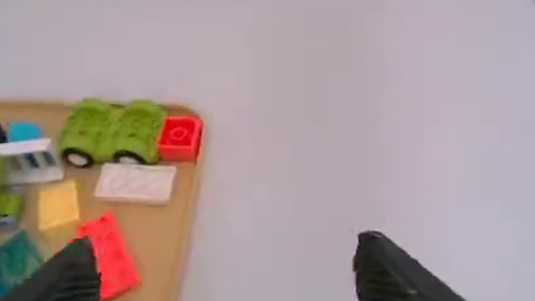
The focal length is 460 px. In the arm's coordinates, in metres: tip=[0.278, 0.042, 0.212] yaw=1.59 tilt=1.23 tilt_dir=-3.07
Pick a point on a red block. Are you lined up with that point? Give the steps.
Red block: at (181, 138)
Going straight down, the gripper lands: below the image
Error right in the image: about -0.068 m
Error up in the image: about 0.208 m
Image right, in the arm's axes = (cos(yaw), sin(yaw)) = (cos(1.59), sin(1.59)) = (-0.019, 1.000)
Image up, in the arm's axes = (-sin(yaw), cos(yaw)) = (-1.000, -0.019)
Move = error right * image right + error up * image up = -0.068 * (-0.019, 1.000) + 0.208 * (-1.000, -0.019) = (-0.207, -0.072) m
Target = tip + move = (0.278, 0.042) + (-0.207, -0.072) = (0.071, -0.030) m
Distance to move = sqrt((-0.207)^2 + (-0.072)^2) = 0.219 m
Lined up (within 0.02 m)? 0.219 >= 0.02, so no
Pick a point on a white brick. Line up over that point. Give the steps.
White brick: at (135, 182)
Going straight down, the gripper lands: below the image
Error right in the image: about -0.108 m
Error up in the image: about 0.174 m
Image right, in the arm's axes = (cos(yaw), sin(yaw)) = (cos(1.59), sin(1.59)) = (-0.019, 1.000)
Image up, in the arm's axes = (-sin(yaw), cos(yaw)) = (-1.000, -0.019)
Move = error right * image right + error up * image up = -0.108 * (-0.019, 1.000) + 0.174 * (-1.000, -0.019) = (-0.172, -0.111) m
Target = tip + move = (0.278, 0.042) + (-0.172, -0.111) = (0.106, -0.069) m
Distance to move = sqrt((-0.172)^2 + (-0.111)^2) = 0.205 m
Already lined up (within 0.02 m)? 0.205 >= 0.02, so no
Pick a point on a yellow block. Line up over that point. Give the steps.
Yellow block: at (58, 207)
Going straight down, the gripper lands: below the image
Error right in the image: about -0.167 m
Error up in the image: about 0.151 m
Image right, in the arm's axes = (cos(yaw), sin(yaw)) = (cos(1.59), sin(1.59)) = (-0.019, 1.000)
Image up, in the arm's axes = (-sin(yaw), cos(yaw)) = (-1.000, -0.019)
Move = error right * image right + error up * image up = -0.167 * (-0.019, 1.000) + 0.151 * (-1.000, -0.019) = (-0.148, -0.170) m
Target = tip + move = (0.278, 0.042) + (-0.148, -0.170) = (0.130, -0.128) m
Distance to move = sqrt((-0.148)^2 + (-0.170)^2) = 0.225 m
Already lined up (within 0.02 m)? 0.225 >= 0.02, so no
